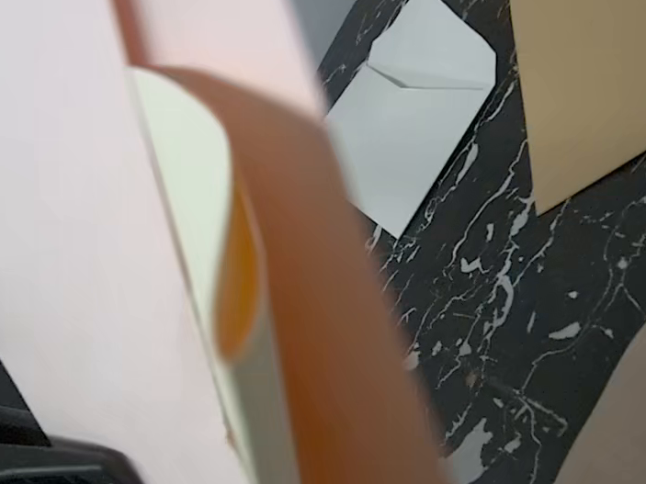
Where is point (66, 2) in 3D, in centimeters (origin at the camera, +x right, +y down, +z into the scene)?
(-3.8, -3.2, 9.6)

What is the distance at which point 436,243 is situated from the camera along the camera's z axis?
381 mm

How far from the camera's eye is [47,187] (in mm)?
124

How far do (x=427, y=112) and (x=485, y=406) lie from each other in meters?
0.232

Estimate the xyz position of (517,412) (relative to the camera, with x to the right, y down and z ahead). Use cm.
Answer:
(8.8, 7.3, 27.3)

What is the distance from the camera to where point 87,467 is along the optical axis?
0.538ft

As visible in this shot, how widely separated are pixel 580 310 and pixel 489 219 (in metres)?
0.090

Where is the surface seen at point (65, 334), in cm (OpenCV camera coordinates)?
(-6.3, 2.2, 15.1)

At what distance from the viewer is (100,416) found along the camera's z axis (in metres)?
0.163

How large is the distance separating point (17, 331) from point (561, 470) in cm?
20.3

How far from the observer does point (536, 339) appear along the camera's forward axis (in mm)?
285

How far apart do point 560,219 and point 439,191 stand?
105mm

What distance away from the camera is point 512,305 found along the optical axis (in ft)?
1.007

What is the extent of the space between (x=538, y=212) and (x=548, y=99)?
0.074 metres

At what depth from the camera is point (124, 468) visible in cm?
16.9

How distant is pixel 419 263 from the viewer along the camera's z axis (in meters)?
0.385

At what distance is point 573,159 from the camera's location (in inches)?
12.66

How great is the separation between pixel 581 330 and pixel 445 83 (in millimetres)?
237
